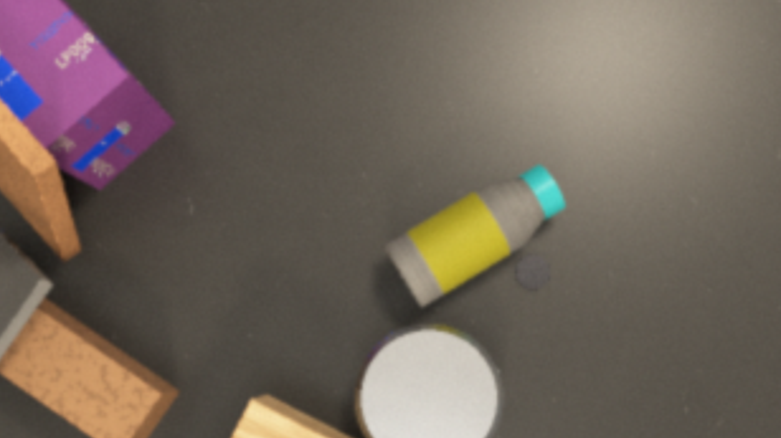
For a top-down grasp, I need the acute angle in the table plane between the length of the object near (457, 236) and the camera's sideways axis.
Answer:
31 degrees
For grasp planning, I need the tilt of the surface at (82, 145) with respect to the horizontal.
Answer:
90 degrees
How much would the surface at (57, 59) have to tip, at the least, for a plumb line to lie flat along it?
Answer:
90 degrees
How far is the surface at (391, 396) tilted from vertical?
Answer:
90 degrees
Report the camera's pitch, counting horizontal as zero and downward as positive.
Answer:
82 degrees
